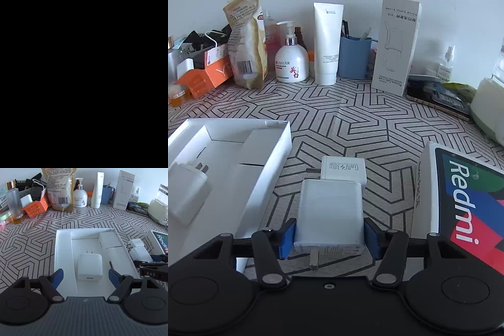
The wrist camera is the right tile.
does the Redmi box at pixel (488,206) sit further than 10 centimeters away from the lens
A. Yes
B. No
A. Yes
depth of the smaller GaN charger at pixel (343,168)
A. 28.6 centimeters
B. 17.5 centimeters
B. 17.5 centimeters
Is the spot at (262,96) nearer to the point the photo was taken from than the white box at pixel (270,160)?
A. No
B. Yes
A. No
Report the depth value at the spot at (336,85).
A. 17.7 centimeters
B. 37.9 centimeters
B. 37.9 centimeters
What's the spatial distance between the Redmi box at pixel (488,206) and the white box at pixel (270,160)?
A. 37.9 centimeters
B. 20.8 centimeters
B. 20.8 centimeters
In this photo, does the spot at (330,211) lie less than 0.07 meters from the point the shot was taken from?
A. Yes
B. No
B. No
